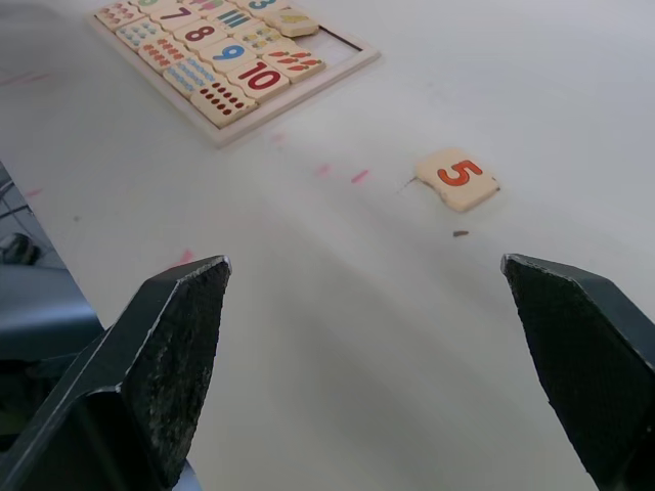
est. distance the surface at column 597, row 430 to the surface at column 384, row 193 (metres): 0.138
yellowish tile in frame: true
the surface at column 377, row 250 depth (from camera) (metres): 0.174
